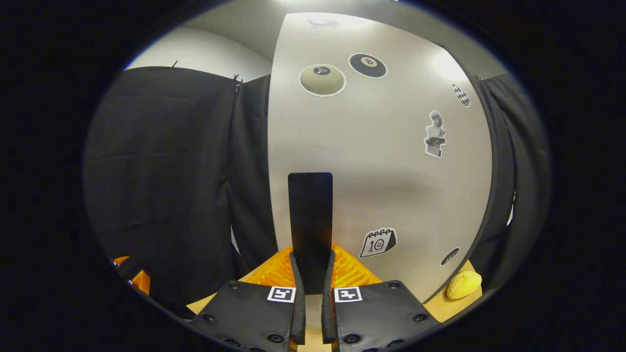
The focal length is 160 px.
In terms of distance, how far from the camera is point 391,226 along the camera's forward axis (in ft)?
0.465

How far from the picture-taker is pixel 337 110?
0.443 ft

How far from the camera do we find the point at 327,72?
0.432 ft

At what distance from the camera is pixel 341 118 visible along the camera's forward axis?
0.135 metres

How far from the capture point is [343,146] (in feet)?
0.450

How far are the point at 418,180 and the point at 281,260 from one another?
154 millimetres

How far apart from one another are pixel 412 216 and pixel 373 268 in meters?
0.083

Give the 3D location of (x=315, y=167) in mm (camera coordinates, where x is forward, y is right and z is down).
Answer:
(140, 2, -13)

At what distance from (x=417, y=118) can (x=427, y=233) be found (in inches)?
5.92

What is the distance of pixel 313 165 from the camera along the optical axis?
0.140 metres

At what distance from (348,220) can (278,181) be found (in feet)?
0.262

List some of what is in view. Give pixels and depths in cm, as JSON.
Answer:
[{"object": "stickered door", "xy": [391, 166], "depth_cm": 13.6}, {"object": "handle", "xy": [310, 214], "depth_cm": 11.1}]

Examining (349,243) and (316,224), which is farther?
(349,243)

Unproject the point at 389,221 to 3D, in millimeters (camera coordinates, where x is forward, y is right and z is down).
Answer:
(141, 78, 49)

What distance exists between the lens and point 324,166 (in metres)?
0.140

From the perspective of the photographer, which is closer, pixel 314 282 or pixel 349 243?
pixel 314 282

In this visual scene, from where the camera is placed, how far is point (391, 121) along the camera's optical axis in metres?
0.132
